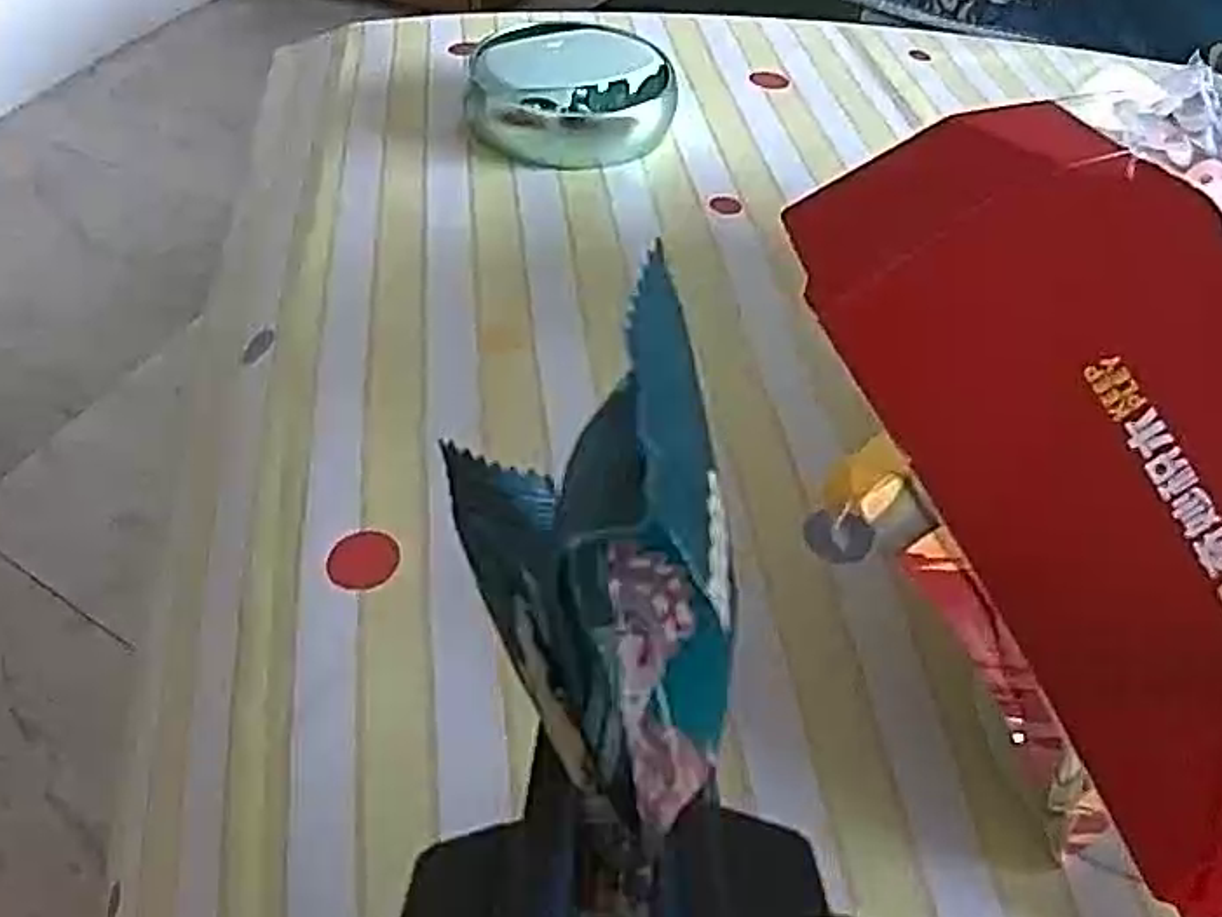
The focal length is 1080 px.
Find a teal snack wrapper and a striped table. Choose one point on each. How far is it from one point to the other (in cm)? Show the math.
Teal snack wrapper: at (619, 609), depth: about 10.3 cm
Striped table: at (401, 295), depth: about 27.4 cm
Offset across the image: about 8.3 cm
Depth offset = 27.4 - 10.3 = 17.1 cm
Total distance = sqrt(offset across the image^2 + depth offset^2) = sqrt(8.3^2 + 17.1^2) = 19.0 cm
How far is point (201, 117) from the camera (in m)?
1.186
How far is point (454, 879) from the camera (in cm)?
9.2
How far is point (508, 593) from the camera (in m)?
0.112
